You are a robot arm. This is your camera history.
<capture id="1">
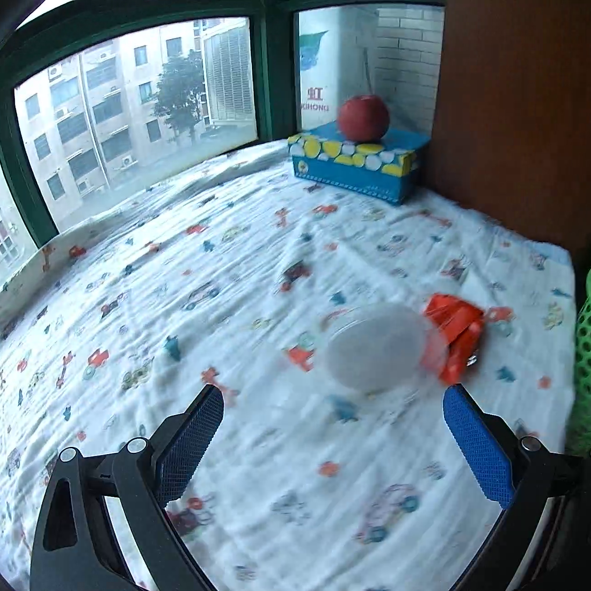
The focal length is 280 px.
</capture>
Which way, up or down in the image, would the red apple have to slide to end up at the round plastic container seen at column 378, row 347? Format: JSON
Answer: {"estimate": "down"}
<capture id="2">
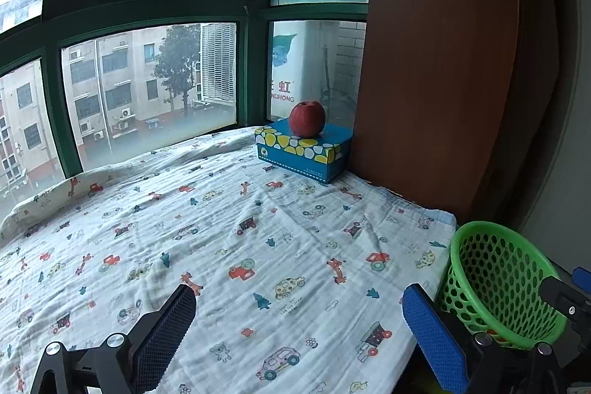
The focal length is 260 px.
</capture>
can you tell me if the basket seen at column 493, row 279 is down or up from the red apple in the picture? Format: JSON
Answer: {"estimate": "down"}
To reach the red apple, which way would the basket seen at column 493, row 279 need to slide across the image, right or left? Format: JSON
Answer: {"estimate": "left"}
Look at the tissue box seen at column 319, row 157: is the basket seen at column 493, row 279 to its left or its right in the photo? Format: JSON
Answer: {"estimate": "right"}
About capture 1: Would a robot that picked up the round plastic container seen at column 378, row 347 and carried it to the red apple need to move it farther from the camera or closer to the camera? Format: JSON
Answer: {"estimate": "farther"}
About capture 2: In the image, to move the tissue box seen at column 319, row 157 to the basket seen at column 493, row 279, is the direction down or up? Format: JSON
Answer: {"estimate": "down"}
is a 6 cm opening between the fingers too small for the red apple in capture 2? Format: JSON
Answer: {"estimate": true}
